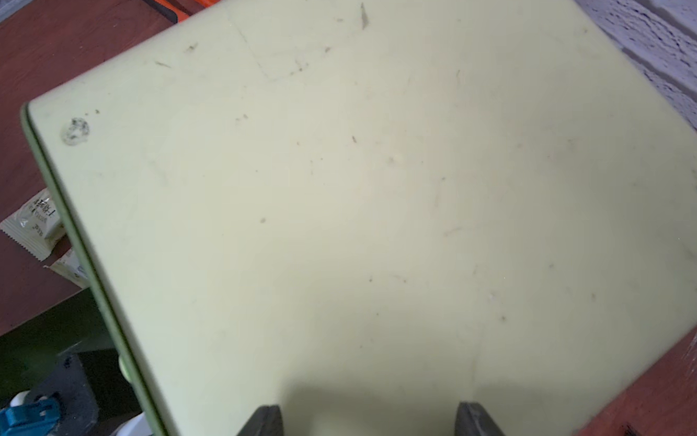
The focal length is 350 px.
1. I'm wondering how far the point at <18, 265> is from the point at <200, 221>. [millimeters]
336 millimeters
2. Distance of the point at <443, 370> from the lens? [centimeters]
9.9 centimeters
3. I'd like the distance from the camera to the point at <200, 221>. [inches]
4.6 inches
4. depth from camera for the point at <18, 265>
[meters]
0.339 meters
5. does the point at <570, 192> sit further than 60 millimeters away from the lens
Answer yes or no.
Yes
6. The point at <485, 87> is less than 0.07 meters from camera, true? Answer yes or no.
No
